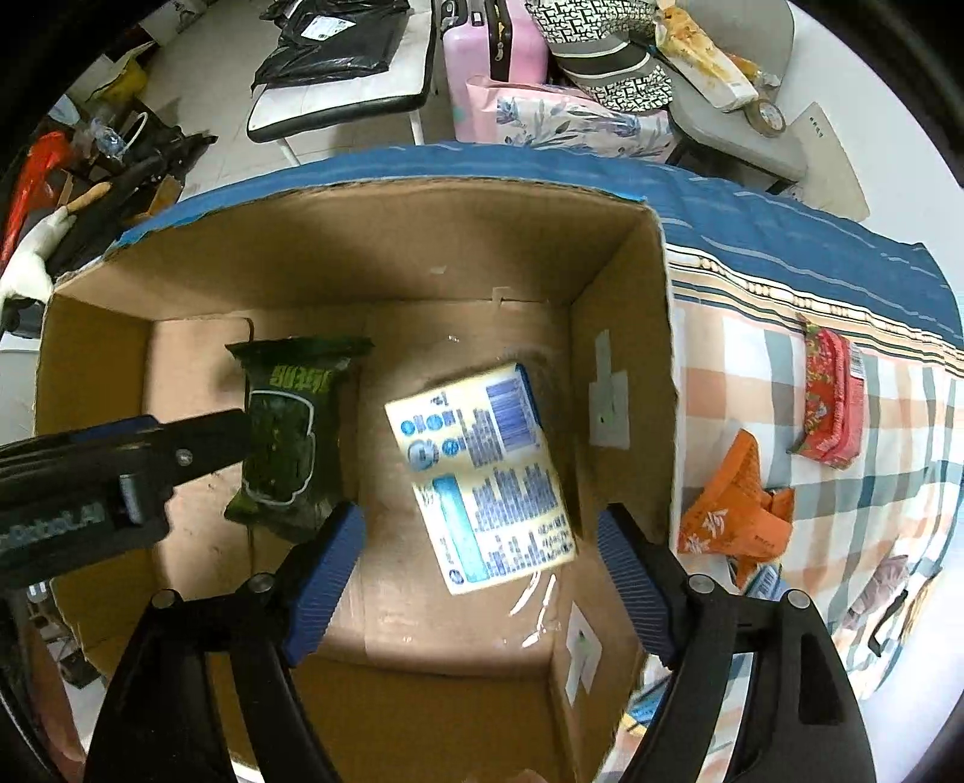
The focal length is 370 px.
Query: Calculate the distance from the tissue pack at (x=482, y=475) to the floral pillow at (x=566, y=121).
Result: 82.9 centimetres
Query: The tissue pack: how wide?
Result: 5.9 centimetres
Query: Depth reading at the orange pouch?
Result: 16.4 centimetres
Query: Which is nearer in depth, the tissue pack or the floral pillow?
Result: the tissue pack
